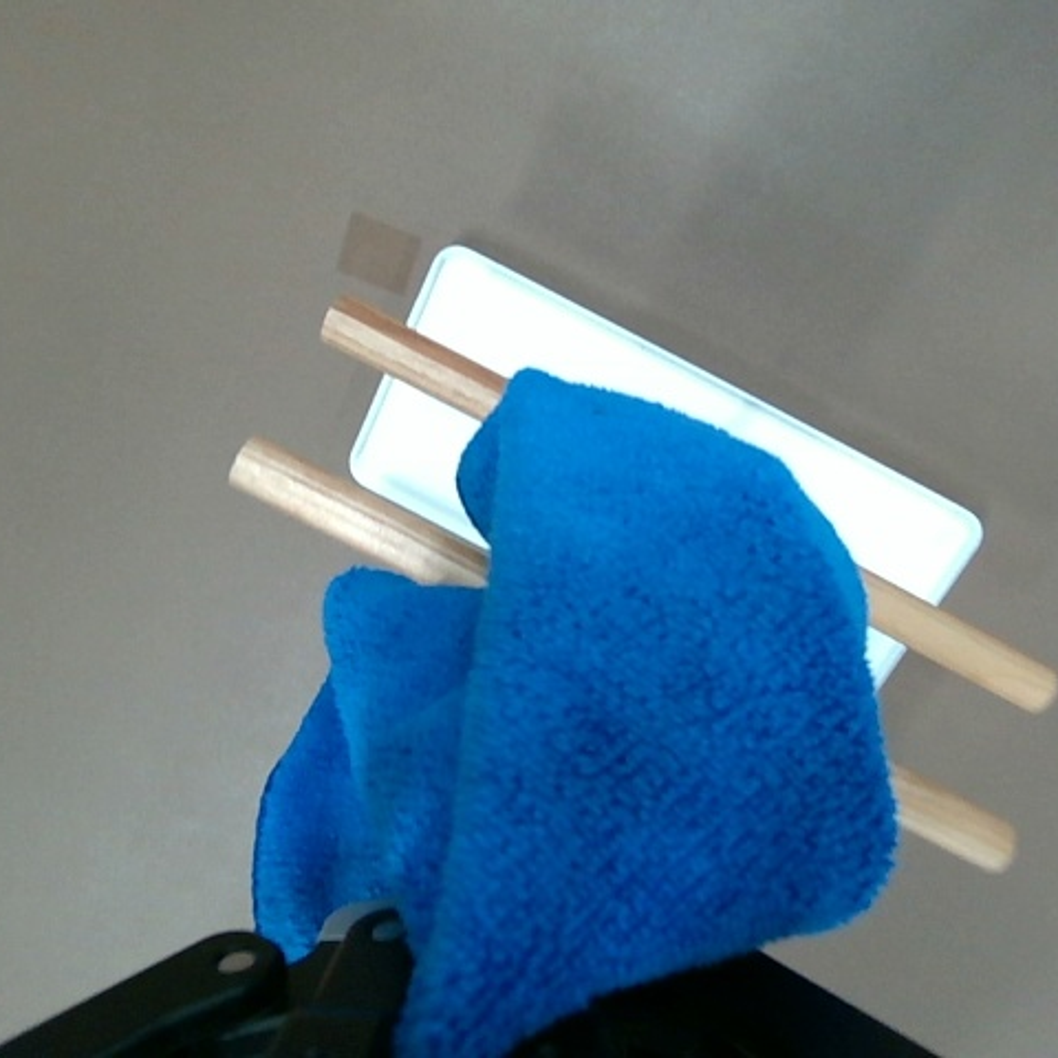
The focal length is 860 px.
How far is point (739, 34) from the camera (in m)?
0.305
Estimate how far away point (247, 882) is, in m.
0.433
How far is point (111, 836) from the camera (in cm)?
43.6
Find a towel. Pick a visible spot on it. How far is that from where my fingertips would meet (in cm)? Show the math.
Where the fingertips would meet: pixel (488, 861), depth ~ 16.4 cm
Towel: pixel (602, 765), depth ~ 10.9 cm
Ahead = object depth - fingertip depth = 10.9 - 16.4 = -5.5 cm
Right of the fingertips ~ 1.8 cm
Down from the fingertips ~ -3.3 cm
Distance = sqrt(ahead**2 + right**2 + down**2) = sqrt((-5.5)**2 + 1.8**2 + (-3.3)**2) = 6.7 cm
